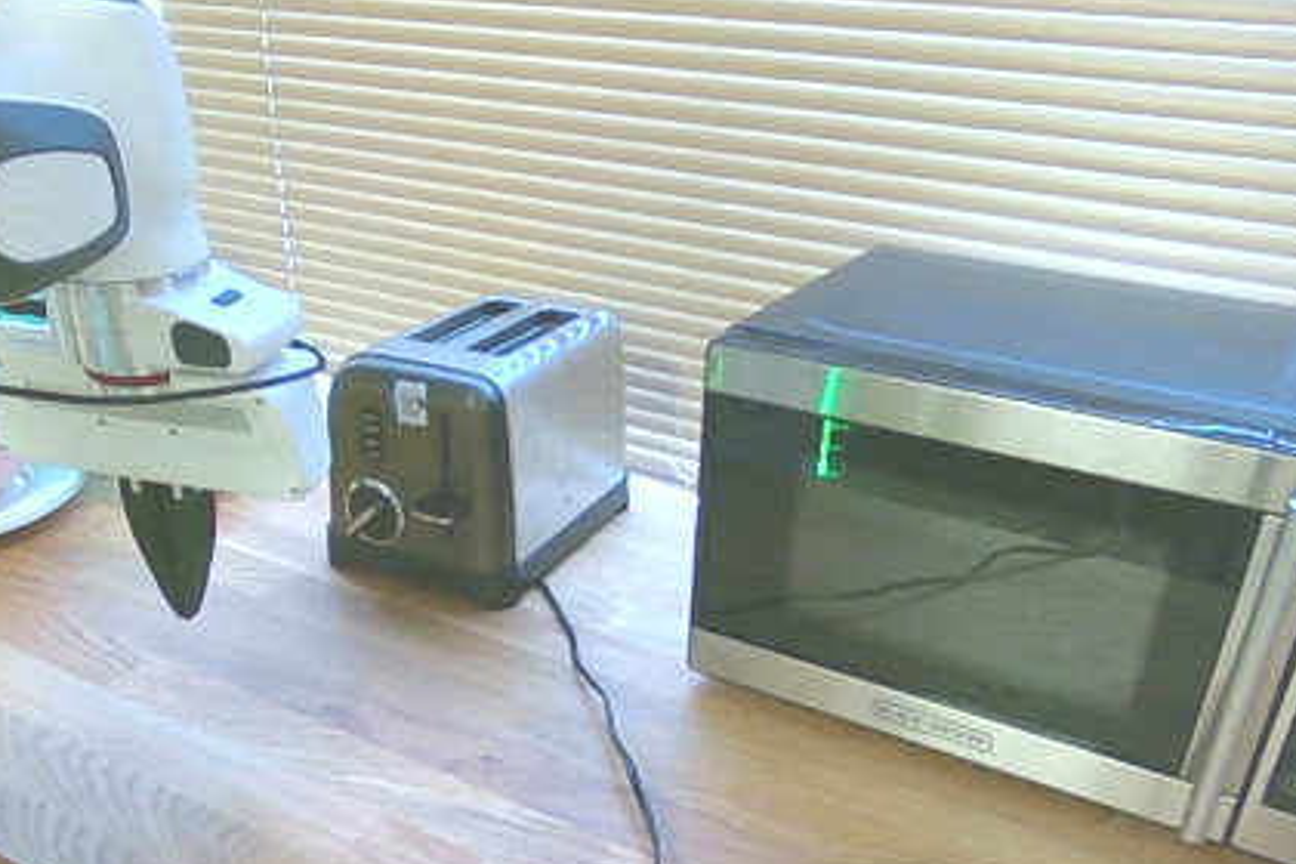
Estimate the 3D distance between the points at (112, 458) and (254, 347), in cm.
13.3
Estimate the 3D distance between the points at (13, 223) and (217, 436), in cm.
16.5
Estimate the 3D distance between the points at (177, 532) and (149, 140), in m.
0.224
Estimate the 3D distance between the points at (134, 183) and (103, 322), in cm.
7.2
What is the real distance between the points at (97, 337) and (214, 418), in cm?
7.1
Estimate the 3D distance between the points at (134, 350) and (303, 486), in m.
0.109
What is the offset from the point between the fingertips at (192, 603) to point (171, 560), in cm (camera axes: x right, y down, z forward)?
-0.4, -2.6, -2.8
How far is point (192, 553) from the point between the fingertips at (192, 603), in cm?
4.7
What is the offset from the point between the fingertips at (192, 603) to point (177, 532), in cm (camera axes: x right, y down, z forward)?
0.4, -4.1, -4.1
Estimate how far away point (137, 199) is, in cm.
58.7
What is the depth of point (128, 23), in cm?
56.0
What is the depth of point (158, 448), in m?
0.676
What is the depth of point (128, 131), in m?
0.571
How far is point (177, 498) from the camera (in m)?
0.700
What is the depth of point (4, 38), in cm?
52.9
